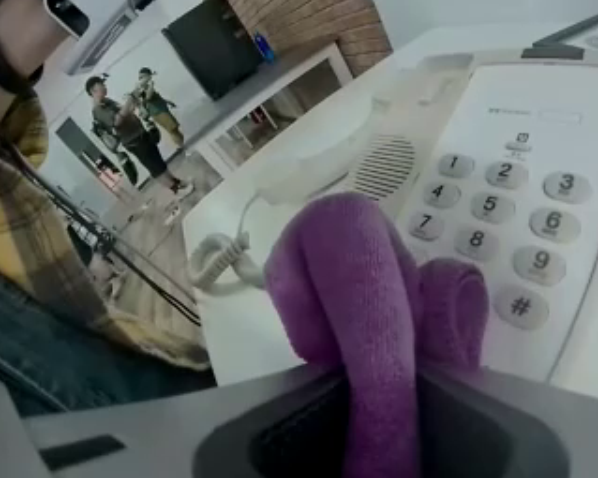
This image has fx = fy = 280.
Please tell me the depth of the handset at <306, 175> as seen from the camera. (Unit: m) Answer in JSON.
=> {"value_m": 0.256}
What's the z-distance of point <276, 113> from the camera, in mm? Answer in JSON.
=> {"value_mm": 3350}
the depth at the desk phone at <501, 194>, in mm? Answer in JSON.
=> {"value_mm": 106}
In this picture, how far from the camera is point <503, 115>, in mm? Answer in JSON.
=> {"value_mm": 118}
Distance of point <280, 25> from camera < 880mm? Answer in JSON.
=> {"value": false}
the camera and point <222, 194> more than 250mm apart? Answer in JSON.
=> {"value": true}
